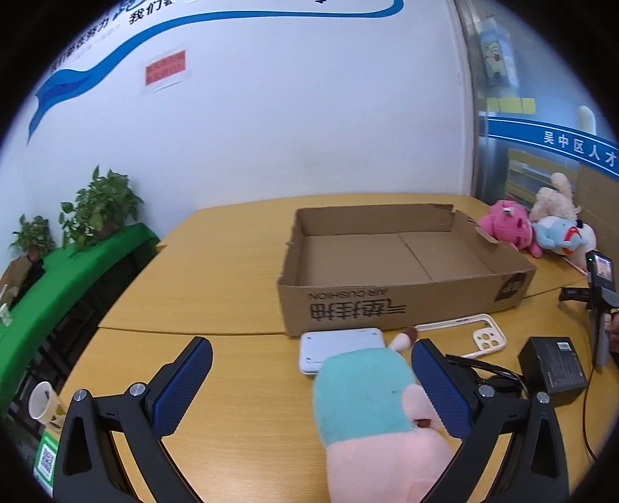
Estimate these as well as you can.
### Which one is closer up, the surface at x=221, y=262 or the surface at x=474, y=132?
the surface at x=221, y=262

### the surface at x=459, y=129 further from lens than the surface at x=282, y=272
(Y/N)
Y

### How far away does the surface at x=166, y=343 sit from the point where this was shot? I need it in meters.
about 0.323 m

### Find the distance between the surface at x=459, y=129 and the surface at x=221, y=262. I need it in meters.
about 1.179 m

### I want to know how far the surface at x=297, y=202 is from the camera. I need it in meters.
about 0.929 m

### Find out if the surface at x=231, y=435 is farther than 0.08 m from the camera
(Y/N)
Y

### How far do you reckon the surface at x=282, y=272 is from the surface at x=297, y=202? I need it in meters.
about 0.673 m

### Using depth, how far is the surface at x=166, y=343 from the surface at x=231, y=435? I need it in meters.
about 0.202 m

